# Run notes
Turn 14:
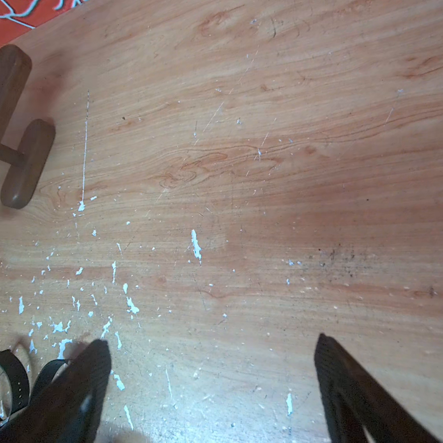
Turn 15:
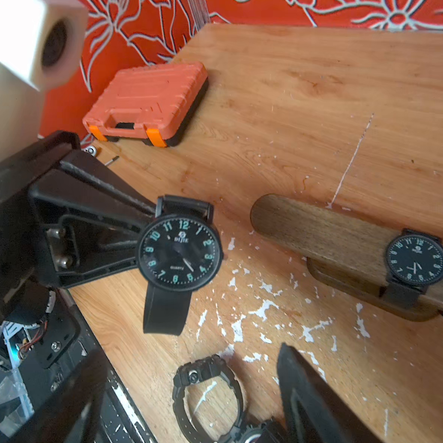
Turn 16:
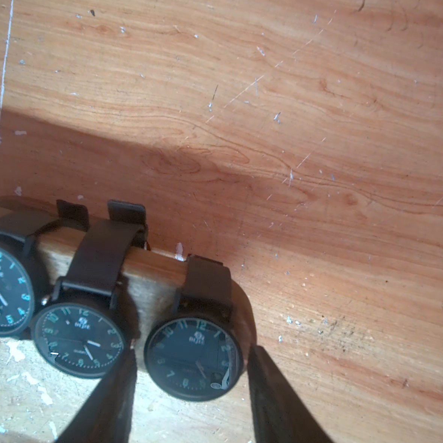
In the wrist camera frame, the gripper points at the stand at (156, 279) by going up.
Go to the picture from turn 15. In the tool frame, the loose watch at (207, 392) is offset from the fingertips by 15mm to the right, 213mm down and 115mm forward.
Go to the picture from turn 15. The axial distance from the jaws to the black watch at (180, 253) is 27mm.
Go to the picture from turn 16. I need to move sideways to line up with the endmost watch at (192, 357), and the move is 1mm to the left.
